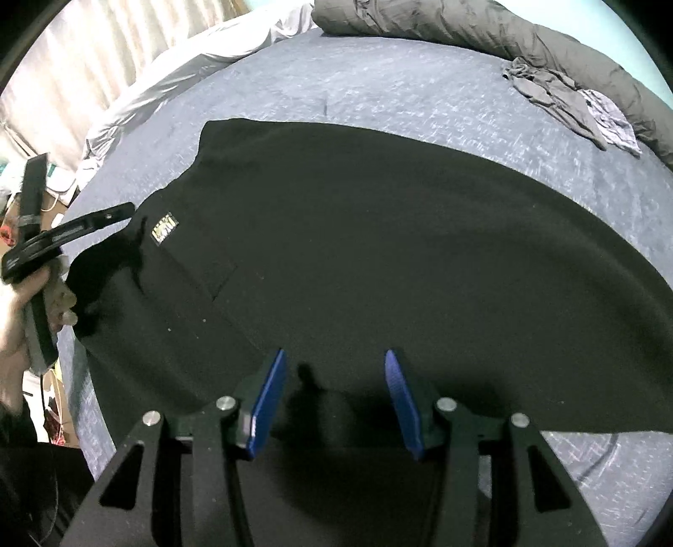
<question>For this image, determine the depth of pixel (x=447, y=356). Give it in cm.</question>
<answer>Estimated at 13.2 cm.</answer>
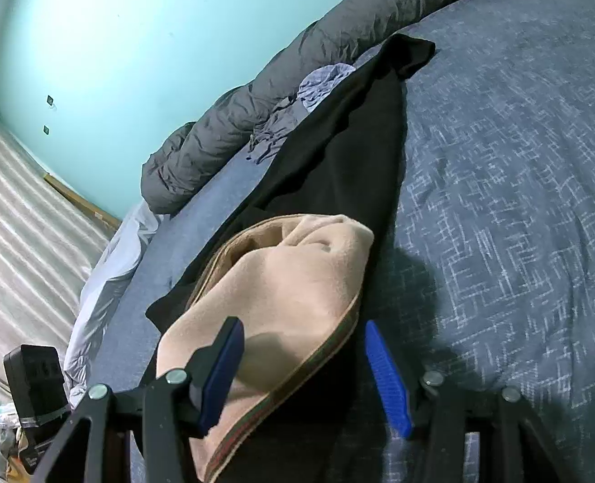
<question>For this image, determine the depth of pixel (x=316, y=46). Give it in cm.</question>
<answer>Estimated at 62.3 cm.</answer>
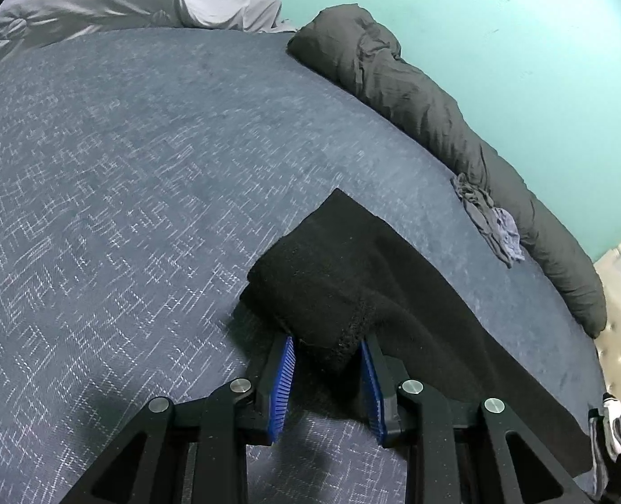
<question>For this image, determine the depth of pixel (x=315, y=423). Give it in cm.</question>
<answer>Estimated at 14.6 cm.</answer>
